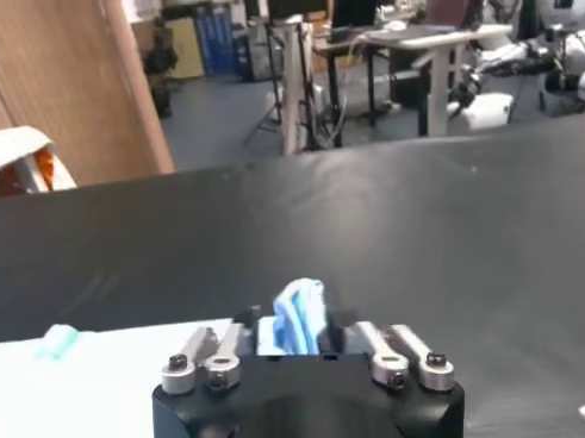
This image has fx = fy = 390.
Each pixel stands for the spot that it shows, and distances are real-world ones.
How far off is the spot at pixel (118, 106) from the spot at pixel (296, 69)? around 3.5 feet
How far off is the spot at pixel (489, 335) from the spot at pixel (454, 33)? around 4.5 feet
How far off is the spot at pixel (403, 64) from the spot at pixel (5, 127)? around 10.4 feet
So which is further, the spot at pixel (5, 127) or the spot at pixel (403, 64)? the spot at pixel (403, 64)
